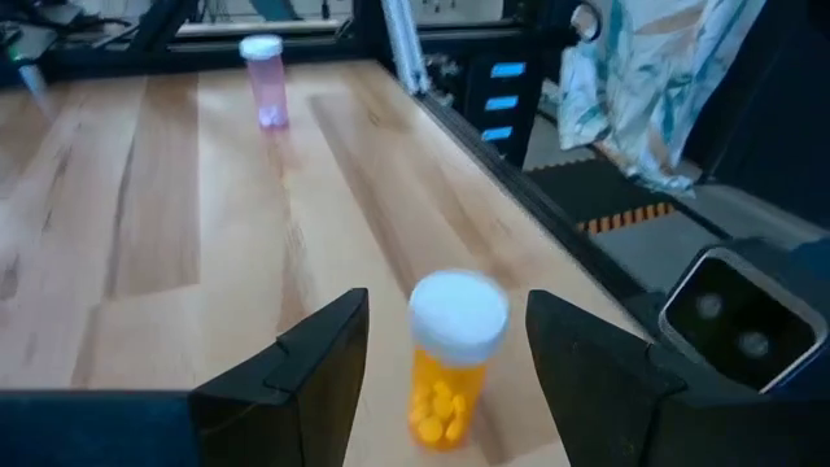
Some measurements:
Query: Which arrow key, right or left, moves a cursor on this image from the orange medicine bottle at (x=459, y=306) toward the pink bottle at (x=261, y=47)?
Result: left
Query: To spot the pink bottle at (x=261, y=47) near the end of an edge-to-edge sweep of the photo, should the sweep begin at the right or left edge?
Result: right
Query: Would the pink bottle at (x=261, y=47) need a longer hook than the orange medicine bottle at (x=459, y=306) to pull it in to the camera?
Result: yes
